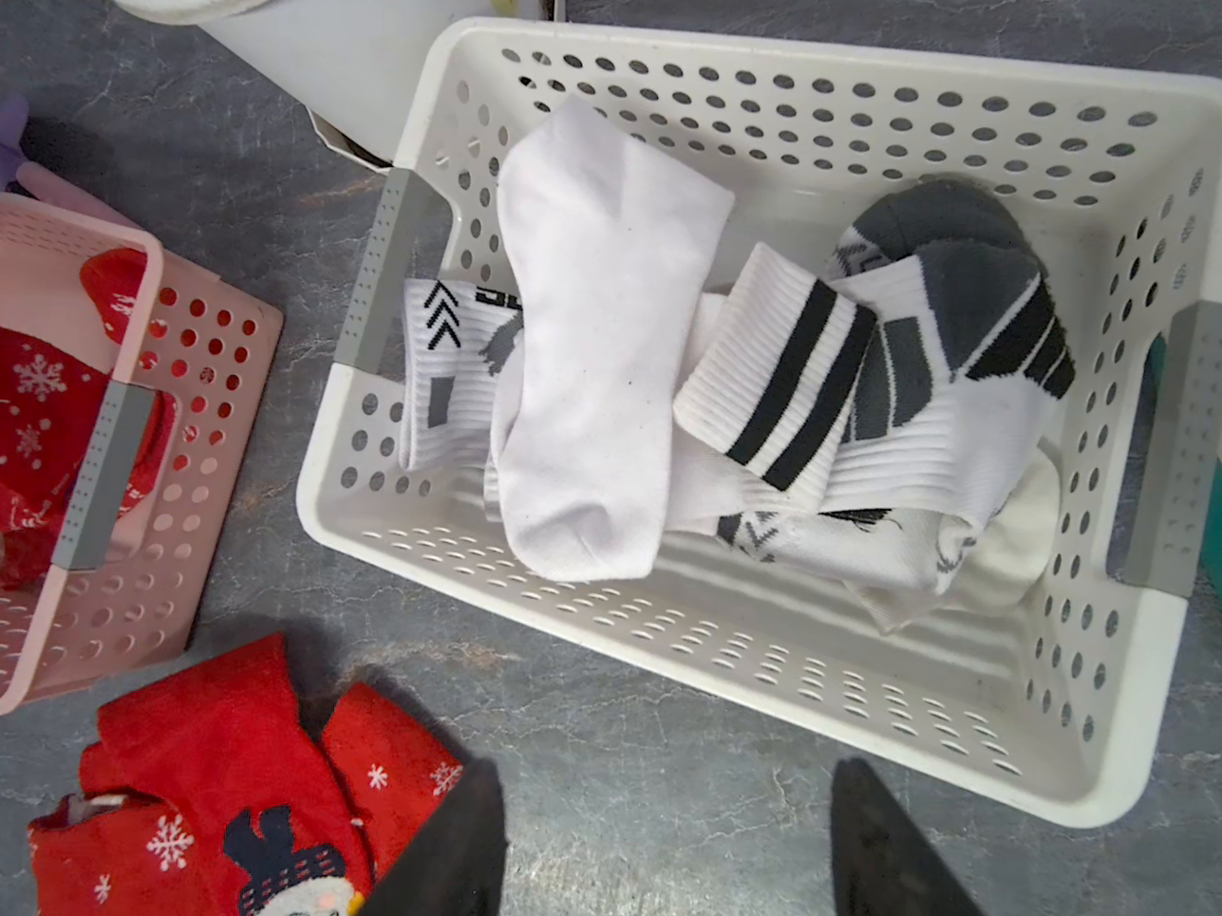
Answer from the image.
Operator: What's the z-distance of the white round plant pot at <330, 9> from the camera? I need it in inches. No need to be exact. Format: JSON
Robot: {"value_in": 9}
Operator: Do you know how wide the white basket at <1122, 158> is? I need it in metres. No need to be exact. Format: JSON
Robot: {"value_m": 0.21}
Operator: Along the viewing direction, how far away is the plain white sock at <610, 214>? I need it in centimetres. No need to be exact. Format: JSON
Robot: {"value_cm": 25}
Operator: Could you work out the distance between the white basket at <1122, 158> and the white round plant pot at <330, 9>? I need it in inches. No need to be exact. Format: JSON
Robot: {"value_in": 12}
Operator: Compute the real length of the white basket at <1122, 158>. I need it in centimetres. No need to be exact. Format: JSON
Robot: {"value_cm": 30}
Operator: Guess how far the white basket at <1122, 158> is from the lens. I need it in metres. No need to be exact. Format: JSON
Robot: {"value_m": 0.22}
